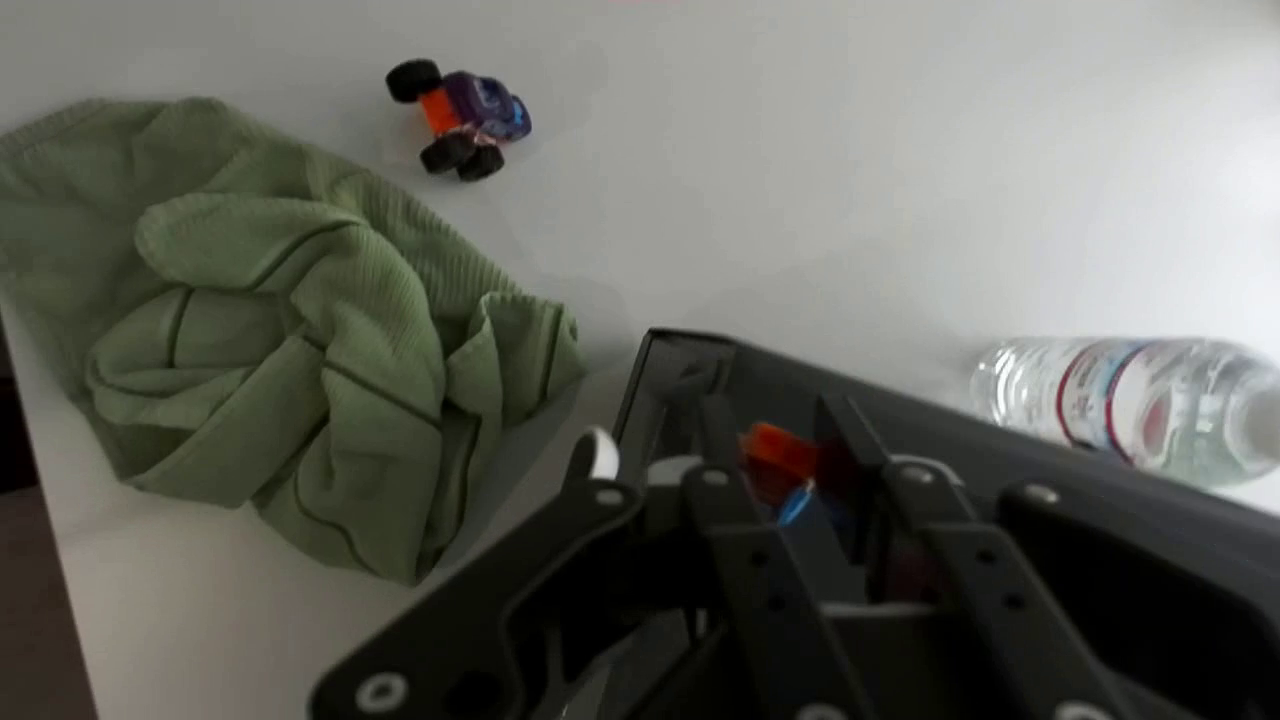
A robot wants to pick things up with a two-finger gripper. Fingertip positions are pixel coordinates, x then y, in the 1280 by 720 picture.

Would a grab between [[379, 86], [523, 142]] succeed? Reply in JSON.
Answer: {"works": true}

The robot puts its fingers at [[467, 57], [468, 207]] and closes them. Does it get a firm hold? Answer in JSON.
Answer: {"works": true}

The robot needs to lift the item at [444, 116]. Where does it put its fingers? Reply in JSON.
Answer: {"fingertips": [[409, 45], [501, 180]]}

